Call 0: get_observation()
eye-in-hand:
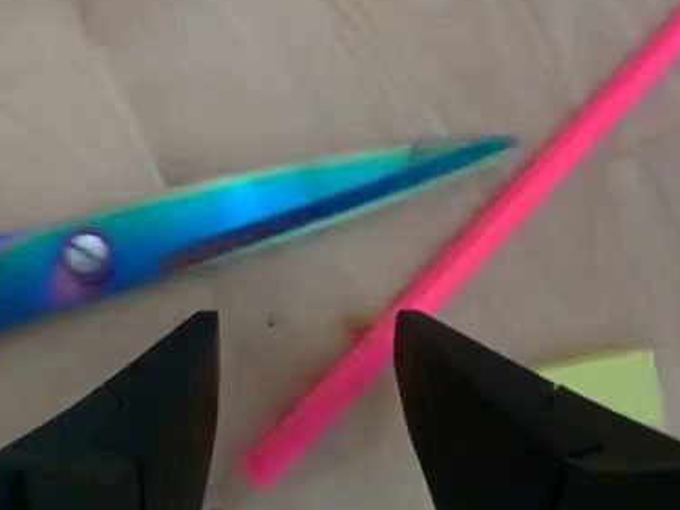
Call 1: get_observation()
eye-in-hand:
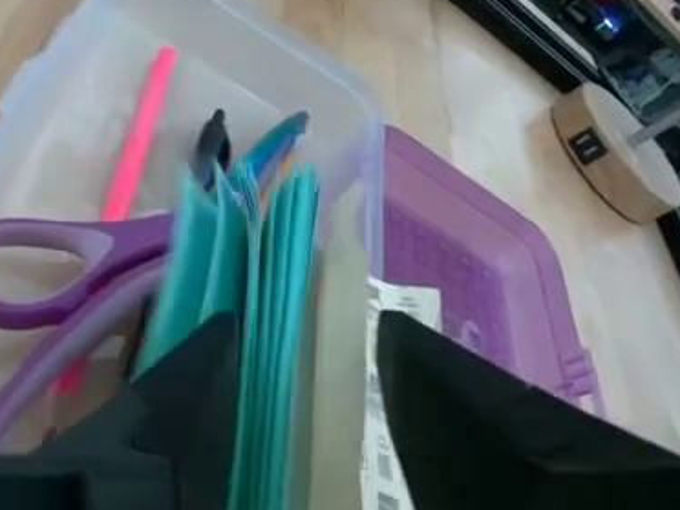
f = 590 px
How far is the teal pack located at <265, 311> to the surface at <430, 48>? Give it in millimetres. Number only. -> 393
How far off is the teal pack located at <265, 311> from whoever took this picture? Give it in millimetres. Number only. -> 117
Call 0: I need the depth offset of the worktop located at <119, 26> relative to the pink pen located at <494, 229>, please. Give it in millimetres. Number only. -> -23
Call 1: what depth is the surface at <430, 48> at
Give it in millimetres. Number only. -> 463
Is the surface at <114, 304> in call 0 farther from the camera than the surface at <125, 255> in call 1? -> No
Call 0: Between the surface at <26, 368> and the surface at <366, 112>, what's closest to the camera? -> surface at <26, 368>
